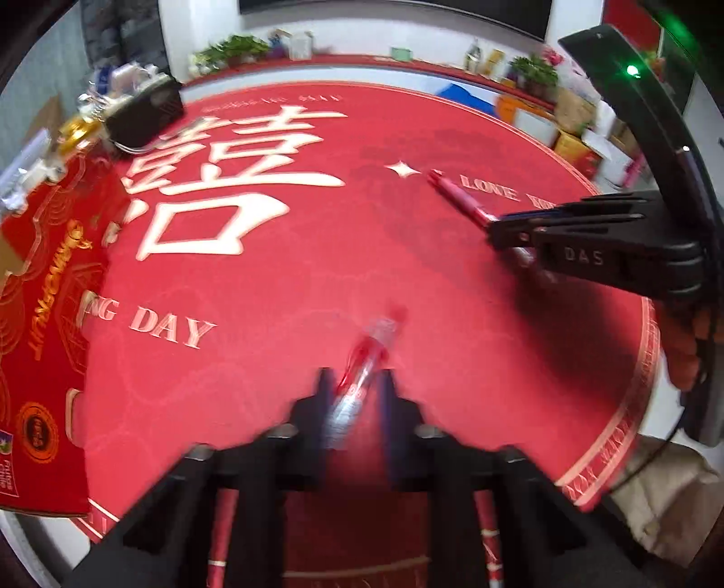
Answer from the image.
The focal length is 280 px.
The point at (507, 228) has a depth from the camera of 15.3 cm.
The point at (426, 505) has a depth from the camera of 10.0 cm.
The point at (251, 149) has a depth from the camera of 24.3 cm.
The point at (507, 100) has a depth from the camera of 103.8 cm.
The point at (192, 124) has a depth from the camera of 30.3 cm.
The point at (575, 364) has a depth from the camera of 13.3 cm.
